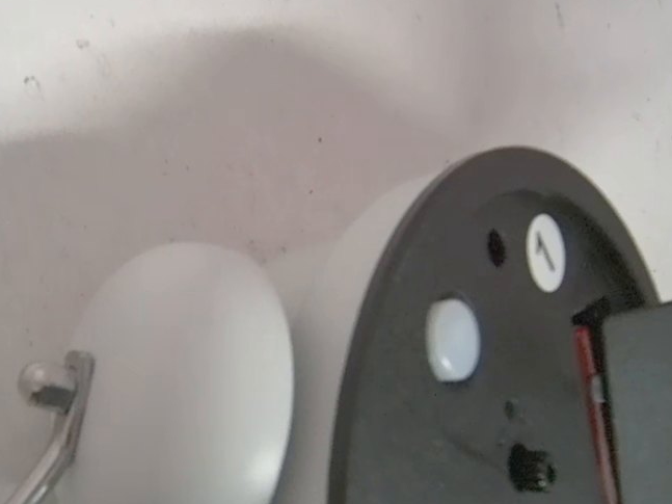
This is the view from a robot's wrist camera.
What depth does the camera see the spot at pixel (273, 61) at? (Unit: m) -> Around 0.179m.
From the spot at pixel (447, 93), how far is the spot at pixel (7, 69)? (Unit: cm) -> I'd say 15.6cm.
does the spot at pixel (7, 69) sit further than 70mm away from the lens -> yes
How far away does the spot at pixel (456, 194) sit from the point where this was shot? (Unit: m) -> The depth is 0.122m.
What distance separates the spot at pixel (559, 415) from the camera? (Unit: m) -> It's roughly 0.137m from the lens.
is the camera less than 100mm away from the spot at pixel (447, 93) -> no
